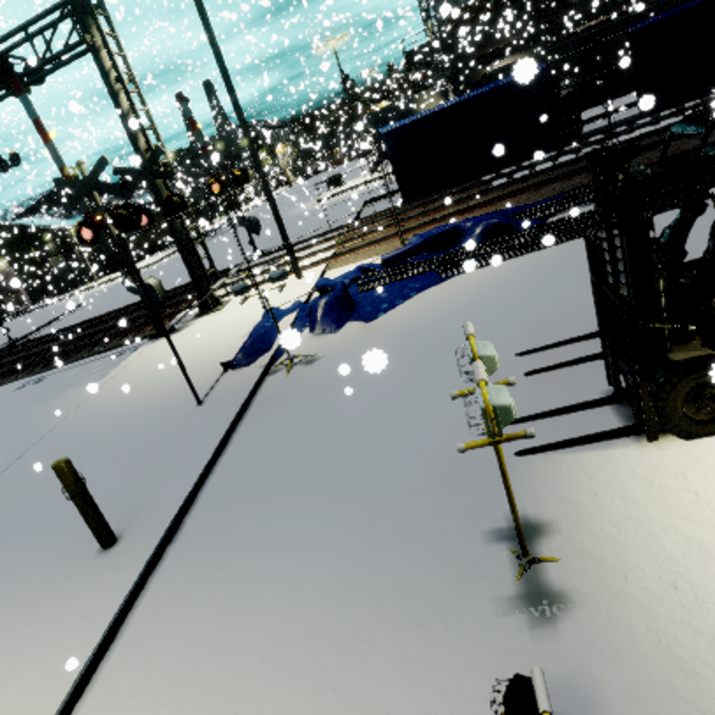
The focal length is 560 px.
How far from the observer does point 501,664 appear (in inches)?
139

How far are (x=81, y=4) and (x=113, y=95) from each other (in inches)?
83.3

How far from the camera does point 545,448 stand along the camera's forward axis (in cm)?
547

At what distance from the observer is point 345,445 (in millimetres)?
6859

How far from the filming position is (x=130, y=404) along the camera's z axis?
10.9 metres

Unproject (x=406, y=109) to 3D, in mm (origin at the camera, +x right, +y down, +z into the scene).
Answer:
(4571, -25034, 61132)

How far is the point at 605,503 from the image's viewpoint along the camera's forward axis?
4.63 meters

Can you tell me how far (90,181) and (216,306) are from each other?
16.3 ft

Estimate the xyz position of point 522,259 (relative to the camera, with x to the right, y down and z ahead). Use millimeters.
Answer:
(3169, -1873, 11799)

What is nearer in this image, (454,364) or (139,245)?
(454,364)

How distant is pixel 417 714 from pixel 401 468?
2.83 m

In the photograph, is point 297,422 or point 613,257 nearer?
point 613,257

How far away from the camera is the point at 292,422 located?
26.2 feet

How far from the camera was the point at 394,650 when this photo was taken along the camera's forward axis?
383 cm

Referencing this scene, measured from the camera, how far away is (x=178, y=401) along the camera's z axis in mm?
10134

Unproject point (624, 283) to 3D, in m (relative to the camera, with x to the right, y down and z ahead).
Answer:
(2.15, -0.57, 4.98)

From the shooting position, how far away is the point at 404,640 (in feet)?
12.8

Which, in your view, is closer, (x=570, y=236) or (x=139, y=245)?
(x=570, y=236)

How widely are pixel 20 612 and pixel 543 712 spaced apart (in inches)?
205

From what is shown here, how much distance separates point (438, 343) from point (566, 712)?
6.27 meters

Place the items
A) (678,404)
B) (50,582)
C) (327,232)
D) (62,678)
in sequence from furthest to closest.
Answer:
(327,232) > (50,582) > (678,404) > (62,678)

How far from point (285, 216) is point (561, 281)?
38.0m

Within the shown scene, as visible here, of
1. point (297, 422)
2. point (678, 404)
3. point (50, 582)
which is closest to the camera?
point (678, 404)
